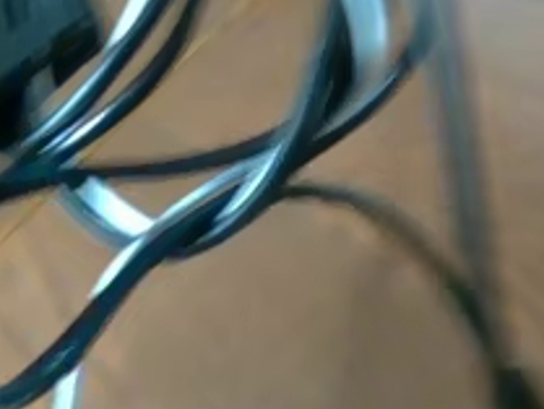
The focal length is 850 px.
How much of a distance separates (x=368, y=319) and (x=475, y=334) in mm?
73

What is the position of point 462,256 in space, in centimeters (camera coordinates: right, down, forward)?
(10.5, 3.0, 48.8)

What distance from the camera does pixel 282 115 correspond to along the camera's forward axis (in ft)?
2.429

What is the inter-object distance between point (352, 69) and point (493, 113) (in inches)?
16.44

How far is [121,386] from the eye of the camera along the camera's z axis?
0.597 meters

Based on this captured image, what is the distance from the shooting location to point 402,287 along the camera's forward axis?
499 millimetres

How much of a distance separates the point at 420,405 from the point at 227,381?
0.472ft

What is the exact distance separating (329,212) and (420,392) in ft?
0.620

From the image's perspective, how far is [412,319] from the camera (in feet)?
1.561

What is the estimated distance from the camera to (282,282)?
57.1cm

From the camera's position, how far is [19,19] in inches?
8.75

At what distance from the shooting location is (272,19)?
911 mm

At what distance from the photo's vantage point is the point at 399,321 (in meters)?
0.481

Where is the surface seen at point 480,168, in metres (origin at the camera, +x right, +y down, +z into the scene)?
(0.125, -0.021, 0.536)

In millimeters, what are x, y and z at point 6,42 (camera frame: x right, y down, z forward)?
(-71, -43, 220)

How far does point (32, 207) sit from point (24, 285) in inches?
5.68

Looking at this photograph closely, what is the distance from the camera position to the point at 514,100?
56.2cm
